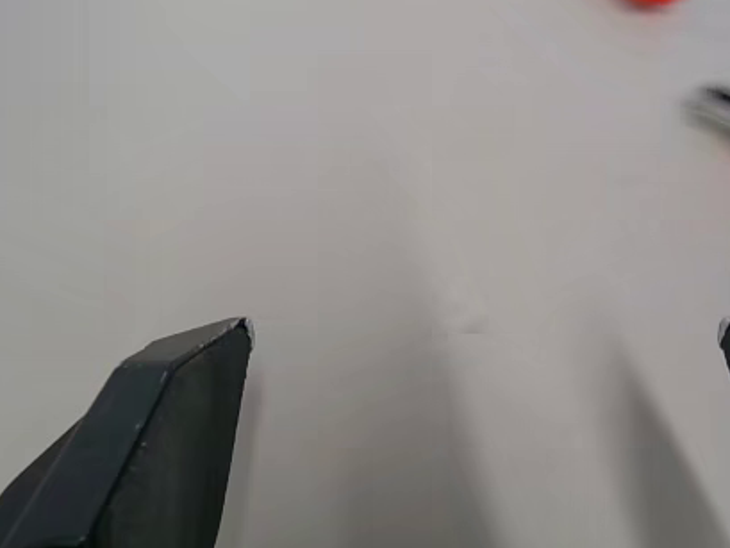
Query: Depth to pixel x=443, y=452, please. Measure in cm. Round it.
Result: Approximately 11 centimeters.
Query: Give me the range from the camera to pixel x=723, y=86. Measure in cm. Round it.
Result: Around 18 centimeters.
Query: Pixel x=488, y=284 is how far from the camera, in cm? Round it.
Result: The camera is 14 centimeters from pixel x=488, y=284.
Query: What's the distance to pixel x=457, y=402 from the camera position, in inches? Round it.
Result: Around 5 inches.
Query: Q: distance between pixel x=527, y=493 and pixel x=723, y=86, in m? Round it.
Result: 0.13 meters or so.
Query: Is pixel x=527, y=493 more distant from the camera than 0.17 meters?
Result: No.
